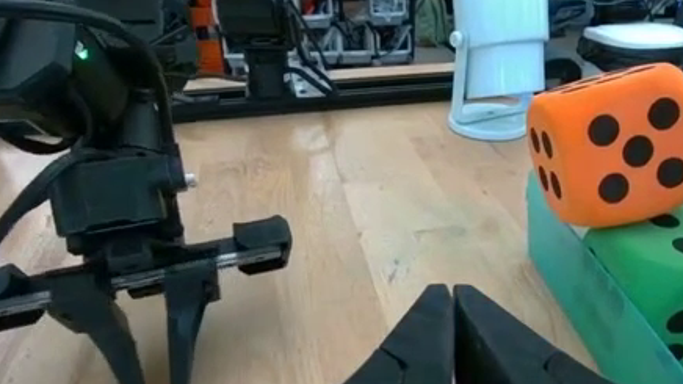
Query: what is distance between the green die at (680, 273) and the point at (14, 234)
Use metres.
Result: ~0.500 metres
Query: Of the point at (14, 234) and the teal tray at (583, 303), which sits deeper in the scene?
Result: The point at (14, 234)
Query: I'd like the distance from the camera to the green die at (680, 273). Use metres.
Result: ~0.242 metres
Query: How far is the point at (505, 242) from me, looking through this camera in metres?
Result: ~0.409 metres
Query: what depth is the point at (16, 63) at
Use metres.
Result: ~0.244 metres
